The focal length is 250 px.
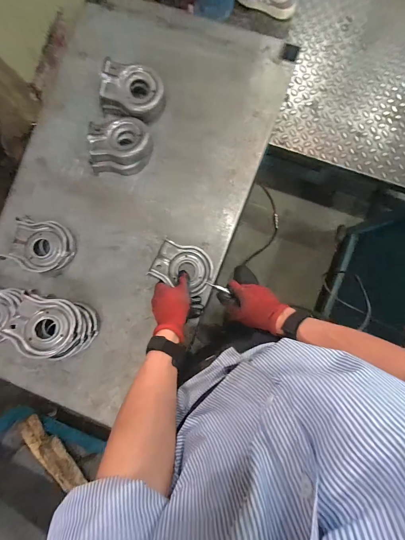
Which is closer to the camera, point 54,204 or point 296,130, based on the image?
point 54,204

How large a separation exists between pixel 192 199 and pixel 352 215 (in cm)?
103.4

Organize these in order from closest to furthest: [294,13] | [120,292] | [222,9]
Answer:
[120,292]
[222,9]
[294,13]

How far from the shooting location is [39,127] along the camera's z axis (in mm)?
561

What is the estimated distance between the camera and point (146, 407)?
0.310 metres

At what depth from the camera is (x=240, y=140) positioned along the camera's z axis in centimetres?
53.5

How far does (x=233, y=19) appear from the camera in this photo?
961 millimetres

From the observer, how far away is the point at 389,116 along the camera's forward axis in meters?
0.954

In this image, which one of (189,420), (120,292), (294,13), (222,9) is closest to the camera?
(189,420)

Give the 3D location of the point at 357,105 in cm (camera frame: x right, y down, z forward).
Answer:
(58.1, -61.7, 94.9)

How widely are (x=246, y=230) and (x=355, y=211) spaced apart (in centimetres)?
53.2

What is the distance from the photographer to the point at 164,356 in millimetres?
373

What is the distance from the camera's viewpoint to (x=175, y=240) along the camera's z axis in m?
0.554

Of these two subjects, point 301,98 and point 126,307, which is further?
point 301,98

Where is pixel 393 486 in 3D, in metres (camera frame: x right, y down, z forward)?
(0.164, 0.186, 0.217)

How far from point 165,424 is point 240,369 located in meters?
0.114

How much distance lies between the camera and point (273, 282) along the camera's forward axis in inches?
50.41

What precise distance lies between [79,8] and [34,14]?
5.73 inches

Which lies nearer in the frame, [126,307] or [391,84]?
[126,307]

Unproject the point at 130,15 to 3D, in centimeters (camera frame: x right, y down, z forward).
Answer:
(-16.2, -57.3, 57.1)

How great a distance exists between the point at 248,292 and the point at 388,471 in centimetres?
30.9

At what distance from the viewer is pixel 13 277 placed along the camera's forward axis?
0.594 meters

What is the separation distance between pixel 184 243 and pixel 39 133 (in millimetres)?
407
